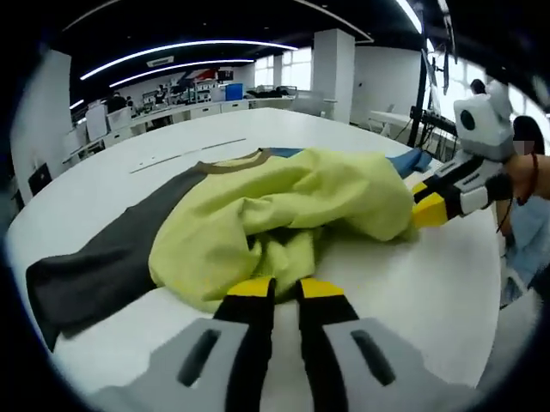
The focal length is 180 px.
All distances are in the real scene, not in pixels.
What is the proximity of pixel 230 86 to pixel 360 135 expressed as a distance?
89.27 inches

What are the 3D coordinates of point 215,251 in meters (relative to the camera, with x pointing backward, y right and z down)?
(-0.111, -0.045, 0.032)

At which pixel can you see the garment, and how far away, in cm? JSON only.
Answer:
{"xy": [284, 210], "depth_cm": 12.7}

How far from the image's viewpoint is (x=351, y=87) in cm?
356.0

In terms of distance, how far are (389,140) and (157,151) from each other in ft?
2.259

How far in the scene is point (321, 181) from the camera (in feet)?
0.448

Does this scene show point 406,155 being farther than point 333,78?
No

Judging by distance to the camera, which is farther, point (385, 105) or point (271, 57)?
point (271, 57)

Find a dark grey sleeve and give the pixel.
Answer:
[94, 270]

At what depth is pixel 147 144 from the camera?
1.523ft

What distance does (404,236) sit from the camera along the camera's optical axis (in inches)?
6.22

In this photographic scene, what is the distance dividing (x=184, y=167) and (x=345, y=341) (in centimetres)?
33.8

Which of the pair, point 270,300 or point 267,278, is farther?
point 267,278

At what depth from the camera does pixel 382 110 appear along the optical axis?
3614mm

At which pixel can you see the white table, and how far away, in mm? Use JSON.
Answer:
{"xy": [404, 292], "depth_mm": 109}

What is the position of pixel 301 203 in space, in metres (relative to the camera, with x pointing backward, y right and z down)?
(-0.133, 0.013, 0.001)

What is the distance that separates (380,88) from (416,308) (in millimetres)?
4978

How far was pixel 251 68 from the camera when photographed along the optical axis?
17.966 ft

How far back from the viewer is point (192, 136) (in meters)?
0.471

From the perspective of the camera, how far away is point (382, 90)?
336.0cm
